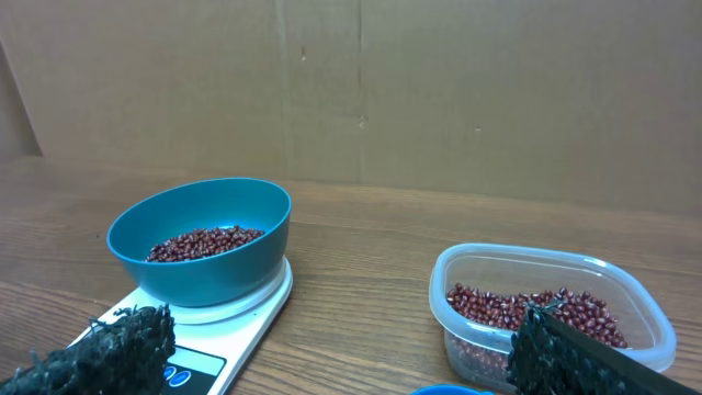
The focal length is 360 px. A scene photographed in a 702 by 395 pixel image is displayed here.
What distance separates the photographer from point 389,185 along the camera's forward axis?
0.64m

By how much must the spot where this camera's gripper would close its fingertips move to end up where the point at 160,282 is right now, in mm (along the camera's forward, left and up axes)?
(184, 147, -34)

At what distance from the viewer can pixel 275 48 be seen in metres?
0.60

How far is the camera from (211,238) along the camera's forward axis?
0.39 metres

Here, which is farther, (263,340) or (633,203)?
(633,203)

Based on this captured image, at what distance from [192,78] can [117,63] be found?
0.564ft

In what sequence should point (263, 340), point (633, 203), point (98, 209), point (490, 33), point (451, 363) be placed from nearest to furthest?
point (451, 363), point (263, 340), point (490, 33), point (633, 203), point (98, 209)

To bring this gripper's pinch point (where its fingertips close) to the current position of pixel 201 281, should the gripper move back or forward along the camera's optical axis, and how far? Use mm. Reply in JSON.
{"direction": "forward", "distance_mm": 187}

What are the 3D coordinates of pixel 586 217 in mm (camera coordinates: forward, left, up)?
(521, -352, -33)

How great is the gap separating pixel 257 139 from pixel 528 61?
475 mm

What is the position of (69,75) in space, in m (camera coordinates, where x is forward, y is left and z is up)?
(0.746, 0.590, 0.255)

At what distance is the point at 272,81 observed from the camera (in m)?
0.63

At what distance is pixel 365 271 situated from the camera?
419 mm

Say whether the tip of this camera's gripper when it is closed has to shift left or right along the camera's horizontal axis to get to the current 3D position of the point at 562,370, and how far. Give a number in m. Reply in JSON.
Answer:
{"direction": "right", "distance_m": 0.048}

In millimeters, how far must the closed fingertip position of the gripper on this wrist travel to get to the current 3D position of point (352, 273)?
325

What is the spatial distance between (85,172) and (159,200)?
1.713 feet

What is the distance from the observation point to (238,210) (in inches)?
16.64

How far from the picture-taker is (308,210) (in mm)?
567

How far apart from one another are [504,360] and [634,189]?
451 mm

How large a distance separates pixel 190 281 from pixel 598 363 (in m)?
0.28

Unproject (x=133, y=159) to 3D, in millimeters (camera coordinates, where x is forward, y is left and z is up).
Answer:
(787, 478, 80)

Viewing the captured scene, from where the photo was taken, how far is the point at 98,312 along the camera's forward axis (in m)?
0.37

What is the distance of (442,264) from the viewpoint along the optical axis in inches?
12.08

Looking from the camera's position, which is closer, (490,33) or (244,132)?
(490,33)

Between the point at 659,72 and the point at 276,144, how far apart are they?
591 mm

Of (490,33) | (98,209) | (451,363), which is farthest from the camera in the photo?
(98,209)
